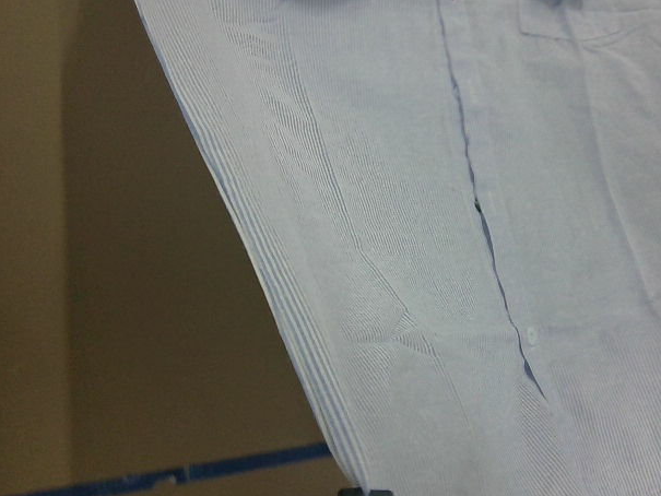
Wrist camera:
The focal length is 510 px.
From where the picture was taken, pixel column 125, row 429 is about 34 cm away.
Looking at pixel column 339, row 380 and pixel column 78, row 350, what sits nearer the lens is pixel column 339, row 380.
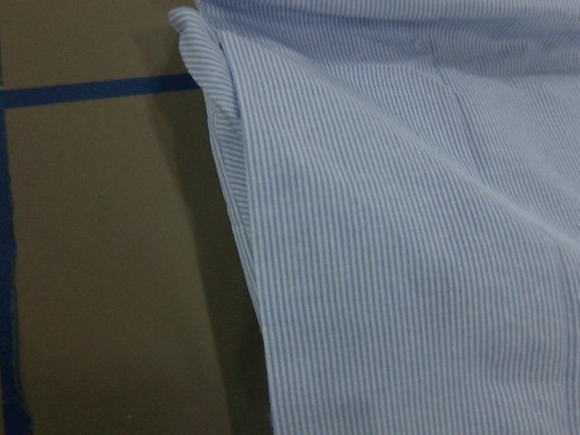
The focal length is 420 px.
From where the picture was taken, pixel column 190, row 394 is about 18 cm away.
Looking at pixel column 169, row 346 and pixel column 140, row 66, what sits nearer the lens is pixel column 169, row 346.
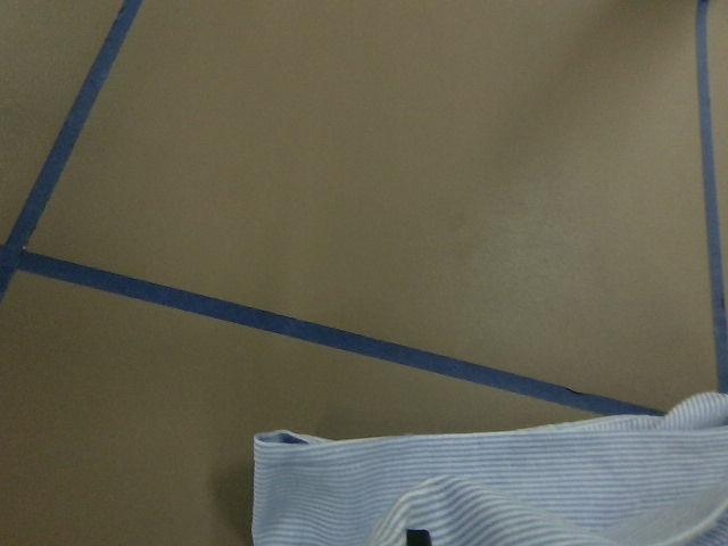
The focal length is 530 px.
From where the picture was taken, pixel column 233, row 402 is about 25 cm away.
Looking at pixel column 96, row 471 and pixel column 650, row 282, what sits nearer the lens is pixel column 96, row 471.
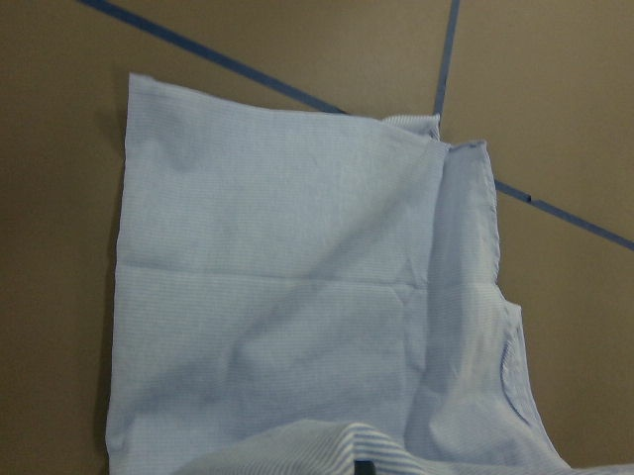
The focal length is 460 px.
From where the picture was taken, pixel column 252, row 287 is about 34 cm away.
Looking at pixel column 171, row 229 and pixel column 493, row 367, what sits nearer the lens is pixel column 171, row 229.
